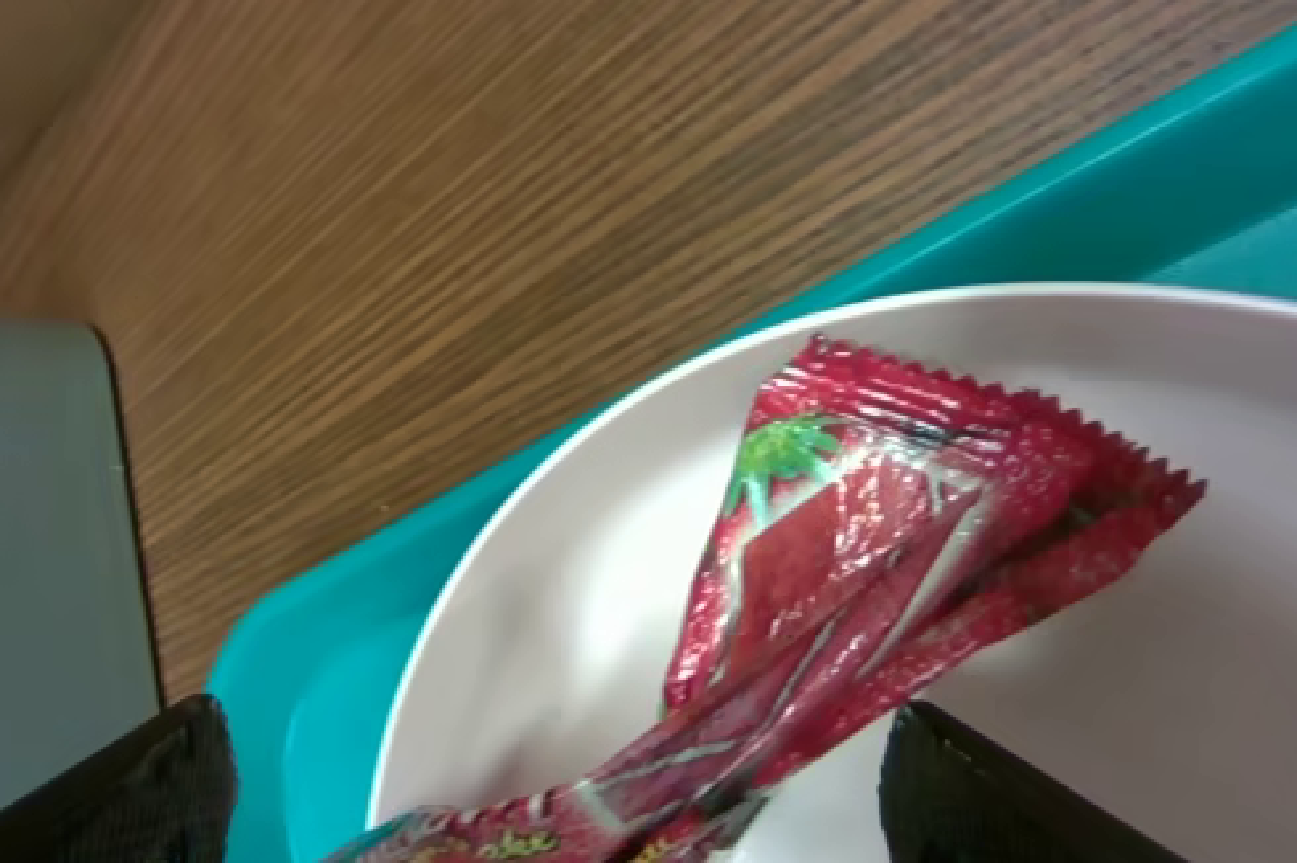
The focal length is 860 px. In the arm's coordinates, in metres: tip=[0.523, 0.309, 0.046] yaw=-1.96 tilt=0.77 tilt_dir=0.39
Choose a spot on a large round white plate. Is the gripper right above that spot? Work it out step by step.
Large round white plate: at (1200, 697)
Where the gripper would land: (734, 676)
Gap right in the picture ≈ 0.060 m
Gap up in the picture ≈ 0.005 m (measured parallel to the ground, though from here the point appears below the landing spot)
Picture right, in the arm's axes = (cos(yaw), sin(yaw)) = (cos(-1.96), sin(-1.96)) = (-0.379, -0.925)
Picture up, in the arm's axes = (-sin(yaw), cos(yaw)) = (0.925, -0.379)
Move = gap right × picture right + gap up × picture up = 0.060 × (-0.379, -0.925) + 0.005 × (0.925, -0.379) = (-0.018, -0.057) m
Target = tip + move = (0.523, 0.309) + (-0.018, -0.057) = (0.505, 0.252) m
Distance to move = √((-0.018)² + (-0.057)²) = 0.060 m
Lined up (within 0.02 m)? 0.060 ≥ 0.02, so no
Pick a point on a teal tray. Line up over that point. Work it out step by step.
Teal tray: at (1234, 191)
Where the gripper would land: (734, 676)
Gap right in the picture ≈ 0.066 m
Gap up in the picture ≈ 0.064 m
Picture right, in the arm's axes = (cos(yaw), sin(yaw)) = (cos(-1.96), sin(-1.96)) = (-0.379, -0.925)
Picture up, in the arm's axes = (-sin(yaw), cos(yaw)) = (0.925, -0.379)
Move = gap right × picture right + gap up × picture up = 0.066 × (-0.379, -0.925) + 0.064 × (0.925, -0.379) = (0.034, -0.085) m
Target = tip + move = (0.523, 0.309) + (0.034, -0.085) = (0.557, 0.224) m
Distance to move = √(0.034² + (-0.085)²) = 0.092 m
Already lined up (within 0.02 m)? 0.092 ≥ 0.02, so no
